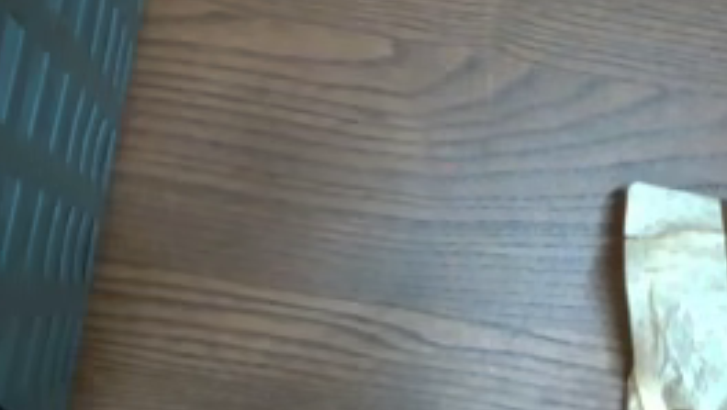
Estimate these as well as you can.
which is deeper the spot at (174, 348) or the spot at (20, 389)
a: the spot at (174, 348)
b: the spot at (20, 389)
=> a
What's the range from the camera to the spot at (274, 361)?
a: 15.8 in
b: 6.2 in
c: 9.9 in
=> a
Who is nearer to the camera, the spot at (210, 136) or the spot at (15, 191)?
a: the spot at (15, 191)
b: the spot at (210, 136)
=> a
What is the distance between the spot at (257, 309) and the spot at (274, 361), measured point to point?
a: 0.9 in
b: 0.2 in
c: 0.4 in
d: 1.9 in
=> a
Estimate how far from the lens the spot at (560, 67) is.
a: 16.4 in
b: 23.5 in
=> a
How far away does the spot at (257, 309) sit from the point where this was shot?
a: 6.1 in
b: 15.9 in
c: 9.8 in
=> b
